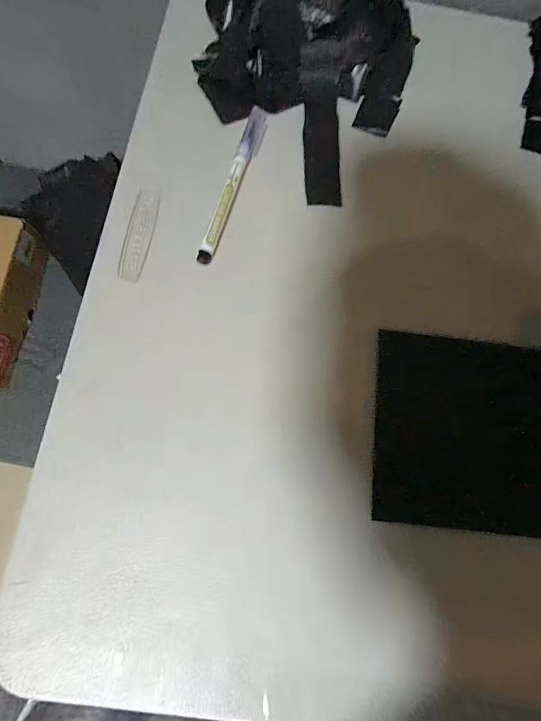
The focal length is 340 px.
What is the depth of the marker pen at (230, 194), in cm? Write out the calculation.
Opposite edges: (262, 110), (204, 265)
True size across the view ≈ 12.9 cm
Size in the image = √((262 - 204)² + (265 - 110)²) = 165 px
Distance = focal length · true size / size in the image = 340 · 12.9 / 165 = 26.6 cm
